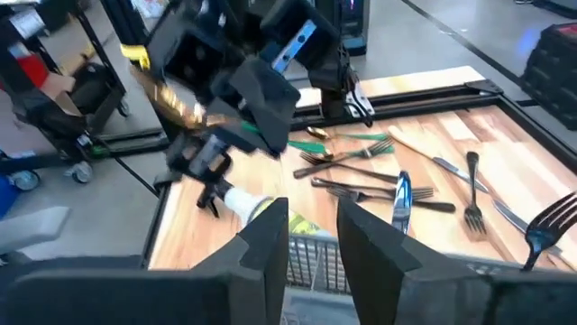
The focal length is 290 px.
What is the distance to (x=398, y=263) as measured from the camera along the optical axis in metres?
0.062

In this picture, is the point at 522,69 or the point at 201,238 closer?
the point at 201,238

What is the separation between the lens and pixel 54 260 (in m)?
0.592

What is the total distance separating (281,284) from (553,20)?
12.323ft

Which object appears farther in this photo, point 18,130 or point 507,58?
point 507,58

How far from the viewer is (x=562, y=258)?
393mm

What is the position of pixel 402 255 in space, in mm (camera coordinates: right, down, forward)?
(26, 21, 65)

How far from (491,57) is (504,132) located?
7.333 ft

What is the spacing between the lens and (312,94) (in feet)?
2.492

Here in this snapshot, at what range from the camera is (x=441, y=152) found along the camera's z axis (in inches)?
22.42

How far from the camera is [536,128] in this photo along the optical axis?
1.844 ft

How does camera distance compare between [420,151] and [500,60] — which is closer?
[420,151]

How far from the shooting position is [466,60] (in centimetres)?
233.2

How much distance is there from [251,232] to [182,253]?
0.444 m

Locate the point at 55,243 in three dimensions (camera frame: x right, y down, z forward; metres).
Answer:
(-1.122, 0.395, 1.405)

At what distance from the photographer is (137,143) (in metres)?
0.681

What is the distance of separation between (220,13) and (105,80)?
7.271 feet

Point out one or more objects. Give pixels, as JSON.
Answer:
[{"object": "knife", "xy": [403, 198]}]
